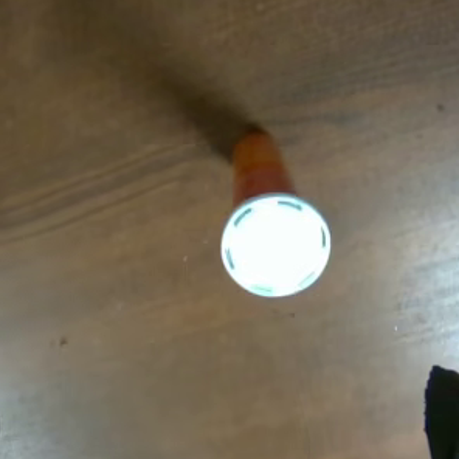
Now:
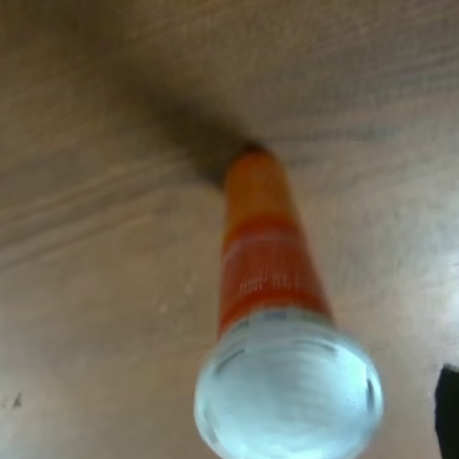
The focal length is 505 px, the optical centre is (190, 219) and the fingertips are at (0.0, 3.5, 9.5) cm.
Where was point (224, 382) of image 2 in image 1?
[240, 227]
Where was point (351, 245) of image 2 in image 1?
[331, 205]
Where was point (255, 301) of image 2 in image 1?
[256, 193]
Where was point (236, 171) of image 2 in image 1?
[241, 145]
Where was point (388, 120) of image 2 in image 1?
[354, 108]
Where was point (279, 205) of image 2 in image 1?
[273, 158]
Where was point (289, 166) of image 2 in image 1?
[281, 143]
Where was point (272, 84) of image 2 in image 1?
[268, 81]
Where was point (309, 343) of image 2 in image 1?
[287, 204]
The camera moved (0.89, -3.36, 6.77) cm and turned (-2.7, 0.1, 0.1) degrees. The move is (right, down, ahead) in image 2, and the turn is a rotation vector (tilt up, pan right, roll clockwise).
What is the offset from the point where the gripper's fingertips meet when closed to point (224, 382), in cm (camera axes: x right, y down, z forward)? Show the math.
Match in image 1: (240, 227)
Lens distortion: small
Corrected for the turn = (240, 227) rotated by (2.7, -0.1, -0.1) degrees = (239, 203)
Disparity in y = 203 − 382 = -179 px
Pixels from centre = 203 − 219 = -16 px
Depth = (focal length × move down − pixels from centre × move ahead) / disparity = (505 × (-3.36) − (-16) × 6.77) / (-179) = (-1696.8 − (-108.32)) / (-179) = -1588.48 / (-179) = 8.9 cm
Right of the camera = (x − centre x) × depth / focal length = (224 − 190) × 8.9 / 505 = 0.6 cm
Down from the camera = (y − centre y) × depth / focal length = (382 − 219) × 8.9 / 505 = 2.9 cm
From the fingertips = (right, down, depth) − fingertips = (0.6, 2.9, 8.9) − (0.0, 3.5, 9.5) = (0.6, -0.6, -0.6) cm
Would closing now pinch that exact spot? yes
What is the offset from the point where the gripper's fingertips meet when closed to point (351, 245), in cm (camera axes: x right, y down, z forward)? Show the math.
Match in image 1: (331, 205)
Lens distortion: small
Corrected for the turn = (331, 205) rotated by (2.7, -0.1, -0.1) degrees = (330, 181)
Disparity in y = 181 − 245 = -64 px
Pixels from centre = 181 − 219 = -38 px
Depth = (focal length × move down − pixels from centre × move ahead) / disparity = (505 × (-3.36) − (-38) × 6.77) / (-64) = (-1696.8 − (-257.26)) / (-64) = -1439.54 / (-64) = 22.5 cm
Right of the camera = (x − centre x) × depth / focal length = (351 − 190) × 22.5 / 505 = 7.2 cm
Down from the camera = (y − centre y) × depth / focal length = (245 − 219) × 22.5 / 505 = 1.2 cm
From the fingertips = (right, down, depth) − fingertips = (7.2, 1.2, 22.5) − (0.0, 3.5, 9.5) = (7.2, -2.3, 13.0) cm
Would closing now pinch that exact spot? no
